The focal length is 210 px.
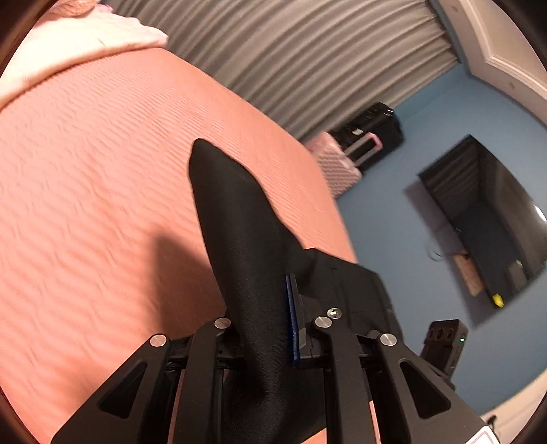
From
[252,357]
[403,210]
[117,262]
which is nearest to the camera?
[252,357]

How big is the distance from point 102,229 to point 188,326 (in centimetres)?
15.3

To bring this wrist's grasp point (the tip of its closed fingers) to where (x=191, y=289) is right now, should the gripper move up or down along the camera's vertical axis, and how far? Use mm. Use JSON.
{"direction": "down", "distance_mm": 38}

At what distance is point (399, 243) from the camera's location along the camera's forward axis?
1.14m

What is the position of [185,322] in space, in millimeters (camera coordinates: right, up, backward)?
(-103, -105, -210)

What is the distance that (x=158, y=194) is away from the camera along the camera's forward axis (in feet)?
0.88

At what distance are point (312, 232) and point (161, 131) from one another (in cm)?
43.9

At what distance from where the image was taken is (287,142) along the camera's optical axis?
0.99 metres

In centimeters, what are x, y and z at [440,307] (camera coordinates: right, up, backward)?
(88.3, -41.1, -81.0)

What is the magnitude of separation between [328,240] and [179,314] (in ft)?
1.57

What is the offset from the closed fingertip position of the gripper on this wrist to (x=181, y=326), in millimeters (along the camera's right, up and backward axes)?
(-105, -73, -73)

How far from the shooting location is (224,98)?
0.74 m

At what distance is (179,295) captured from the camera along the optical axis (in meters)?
0.22

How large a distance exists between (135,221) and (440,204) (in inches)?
51.55

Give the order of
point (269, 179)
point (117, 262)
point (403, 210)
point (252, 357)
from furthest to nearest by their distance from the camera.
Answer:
point (403, 210), point (269, 179), point (117, 262), point (252, 357)

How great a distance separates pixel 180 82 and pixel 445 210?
54.43 inches

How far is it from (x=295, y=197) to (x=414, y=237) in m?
0.91

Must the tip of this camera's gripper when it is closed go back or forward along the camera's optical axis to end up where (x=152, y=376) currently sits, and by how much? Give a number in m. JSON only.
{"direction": "back", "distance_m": 0.085}

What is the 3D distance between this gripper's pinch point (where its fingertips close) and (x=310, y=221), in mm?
471

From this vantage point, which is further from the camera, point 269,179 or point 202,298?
point 269,179

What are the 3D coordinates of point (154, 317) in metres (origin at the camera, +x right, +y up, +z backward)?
(-0.130, -0.094, -0.186)

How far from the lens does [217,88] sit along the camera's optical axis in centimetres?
76.8

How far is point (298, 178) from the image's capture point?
2.450 feet

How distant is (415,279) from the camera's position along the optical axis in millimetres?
982

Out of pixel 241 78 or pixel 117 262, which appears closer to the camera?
pixel 117 262

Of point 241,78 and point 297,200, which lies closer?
point 297,200

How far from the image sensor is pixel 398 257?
1.11m
